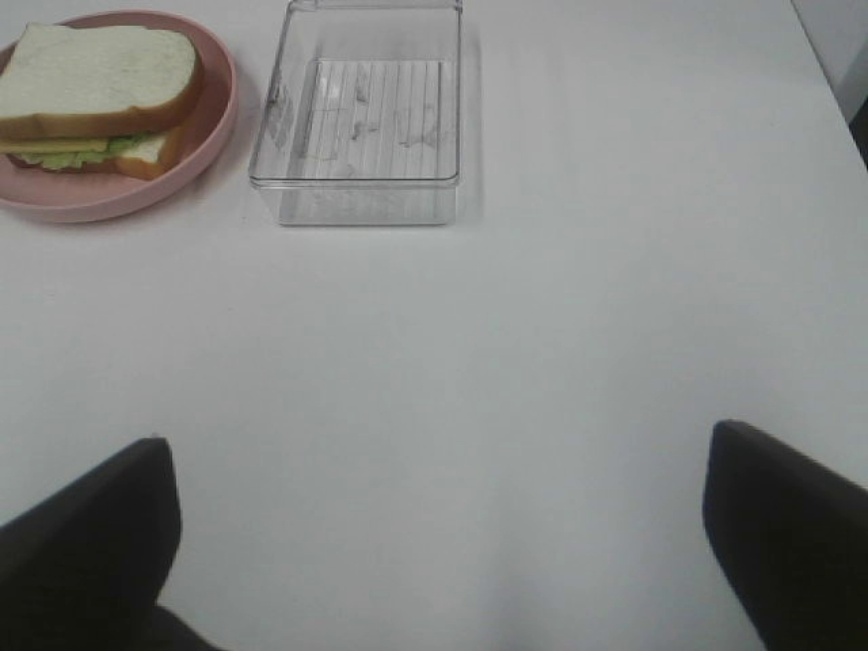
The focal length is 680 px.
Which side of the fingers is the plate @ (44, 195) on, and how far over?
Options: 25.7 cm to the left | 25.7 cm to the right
25.7 cm to the left
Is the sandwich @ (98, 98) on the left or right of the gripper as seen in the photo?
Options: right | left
left
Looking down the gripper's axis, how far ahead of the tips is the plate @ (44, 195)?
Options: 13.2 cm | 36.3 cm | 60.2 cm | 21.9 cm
36.3 cm
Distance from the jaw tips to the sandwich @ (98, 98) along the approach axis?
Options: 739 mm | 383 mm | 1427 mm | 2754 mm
383 mm
